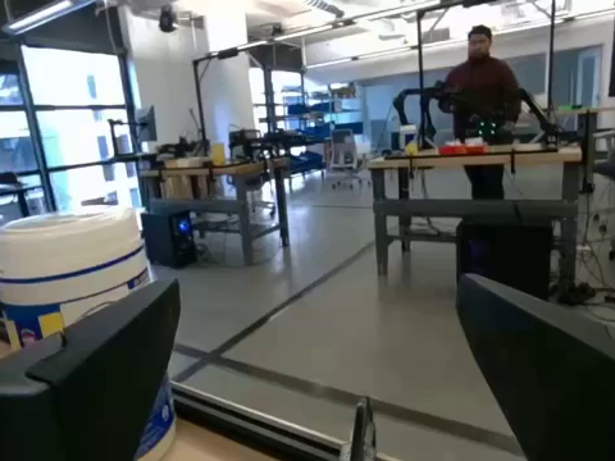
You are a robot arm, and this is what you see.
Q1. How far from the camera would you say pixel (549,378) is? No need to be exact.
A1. Roughly 3 inches.

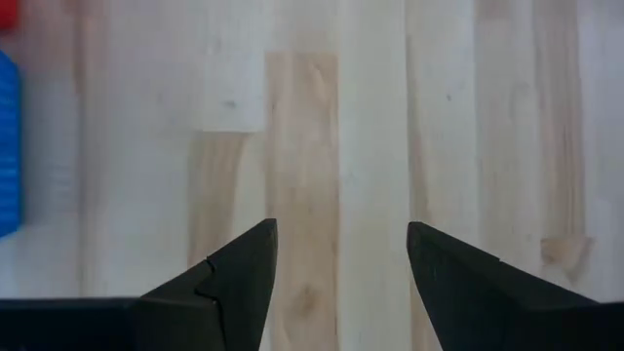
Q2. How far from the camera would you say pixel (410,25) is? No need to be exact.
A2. Roughly 8 inches.

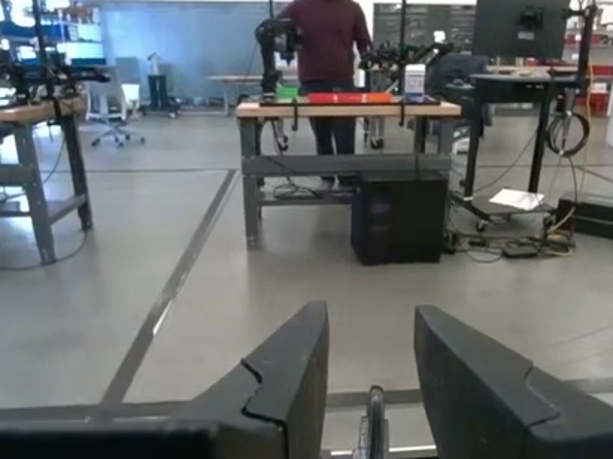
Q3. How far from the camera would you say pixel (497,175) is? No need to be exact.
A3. Roughly 139 inches.

